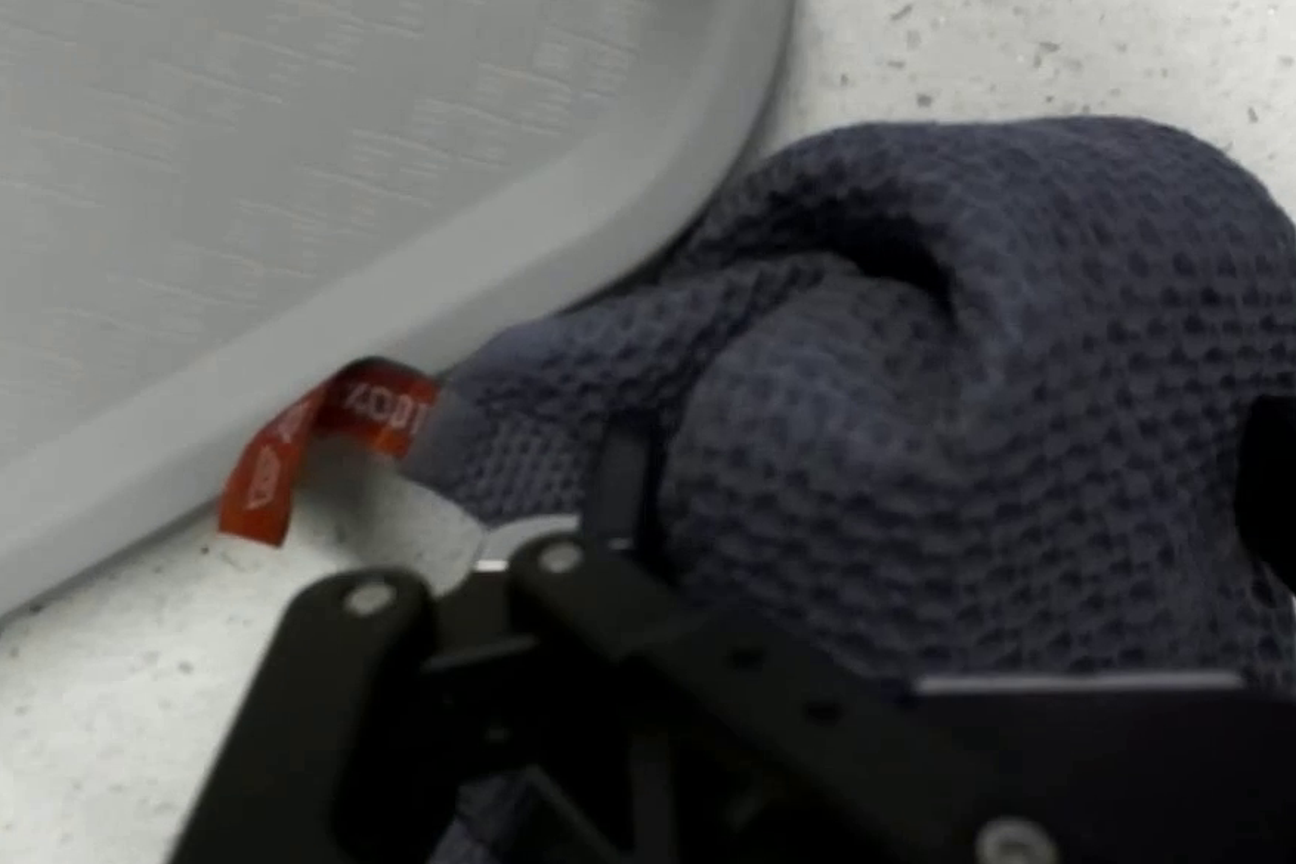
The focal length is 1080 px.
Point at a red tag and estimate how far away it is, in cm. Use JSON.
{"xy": [376, 405], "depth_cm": 16.9}
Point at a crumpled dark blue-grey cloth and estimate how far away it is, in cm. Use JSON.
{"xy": [1094, 293], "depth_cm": 13.6}
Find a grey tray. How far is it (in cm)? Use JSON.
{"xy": [237, 101], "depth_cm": 17.3}
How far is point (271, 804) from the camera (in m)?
0.08
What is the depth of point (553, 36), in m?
0.17
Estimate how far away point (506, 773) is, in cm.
11.4
